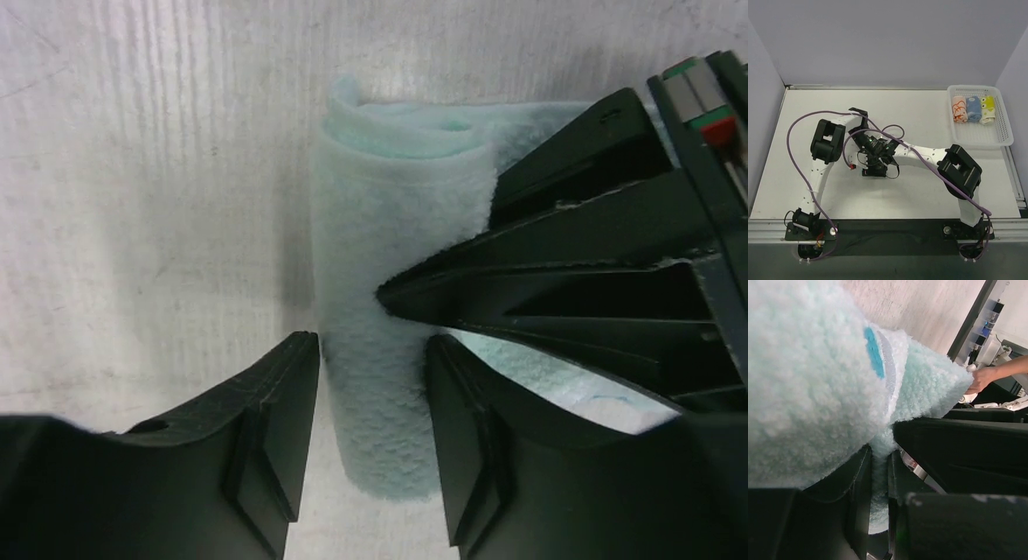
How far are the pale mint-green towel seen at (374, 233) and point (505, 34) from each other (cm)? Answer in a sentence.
A string stretched from the pale mint-green towel seen at (374, 233) to point (505, 34) would measure 7.4 cm.
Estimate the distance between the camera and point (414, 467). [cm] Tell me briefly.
From the lens, point (414, 467) is about 15.3 cm away.
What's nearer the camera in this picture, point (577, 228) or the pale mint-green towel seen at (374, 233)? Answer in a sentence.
In this photo, of point (577, 228) and the pale mint-green towel seen at (374, 233), the one closer to the camera is point (577, 228).
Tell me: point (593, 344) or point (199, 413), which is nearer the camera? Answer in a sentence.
Of the two, point (593, 344) and point (199, 413), the one nearest the camera is point (199, 413).
